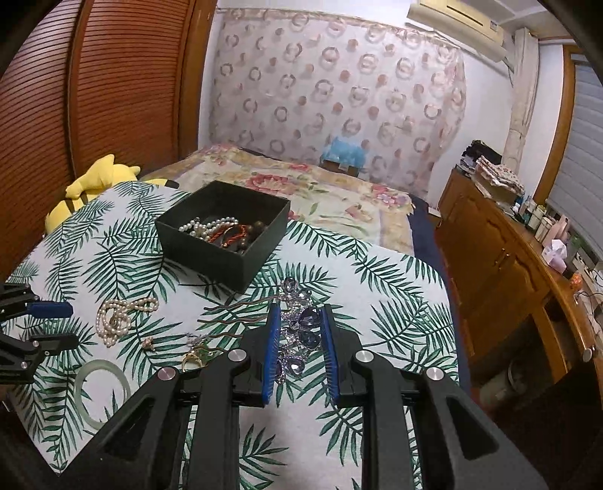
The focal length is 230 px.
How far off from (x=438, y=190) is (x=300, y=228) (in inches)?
80.78

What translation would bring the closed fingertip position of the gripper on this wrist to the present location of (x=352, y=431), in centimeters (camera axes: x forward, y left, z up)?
(2.4, -4.4, -11.6)

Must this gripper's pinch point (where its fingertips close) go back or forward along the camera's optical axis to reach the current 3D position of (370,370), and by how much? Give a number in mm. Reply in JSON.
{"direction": "back", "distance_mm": 58}

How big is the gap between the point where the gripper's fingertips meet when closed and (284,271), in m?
0.159

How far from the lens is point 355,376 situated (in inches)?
2.86

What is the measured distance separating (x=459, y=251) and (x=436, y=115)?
3.788 ft

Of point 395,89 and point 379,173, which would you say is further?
point 379,173

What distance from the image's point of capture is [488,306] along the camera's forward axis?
0.935 metres

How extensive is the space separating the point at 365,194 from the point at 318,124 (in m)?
1.008

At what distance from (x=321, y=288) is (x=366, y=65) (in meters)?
2.023

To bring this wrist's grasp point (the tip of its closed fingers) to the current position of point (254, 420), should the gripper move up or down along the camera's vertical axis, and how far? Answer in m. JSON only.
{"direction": "down", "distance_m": 0.100}

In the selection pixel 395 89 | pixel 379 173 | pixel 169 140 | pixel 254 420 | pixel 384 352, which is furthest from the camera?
pixel 379 173

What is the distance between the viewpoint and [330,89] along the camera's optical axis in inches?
62.74

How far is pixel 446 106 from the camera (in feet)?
4.497

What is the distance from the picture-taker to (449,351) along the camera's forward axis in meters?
0.221

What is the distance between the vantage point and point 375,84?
1.476 metres

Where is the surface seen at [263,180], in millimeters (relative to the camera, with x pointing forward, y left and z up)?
(1168, 194, 387)

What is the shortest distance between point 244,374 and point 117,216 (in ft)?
1.321

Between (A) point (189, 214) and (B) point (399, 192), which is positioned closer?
(A) point (189, 214)

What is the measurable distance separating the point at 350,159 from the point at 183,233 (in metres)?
1.870

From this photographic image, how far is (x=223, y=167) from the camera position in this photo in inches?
47.75

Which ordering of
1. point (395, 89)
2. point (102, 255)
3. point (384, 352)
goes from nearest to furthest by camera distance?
1. point (384, 352)
2. point (102, 255)
3. point (395, 89)

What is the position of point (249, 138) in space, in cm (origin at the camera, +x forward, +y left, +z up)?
(200.3, 49.0, 111.9)

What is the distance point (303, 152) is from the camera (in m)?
1.992

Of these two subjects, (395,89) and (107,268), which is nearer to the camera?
(107,268)

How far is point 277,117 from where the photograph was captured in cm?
182.7

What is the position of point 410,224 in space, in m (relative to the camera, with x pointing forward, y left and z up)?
(1.089, -0.565, 0.155)
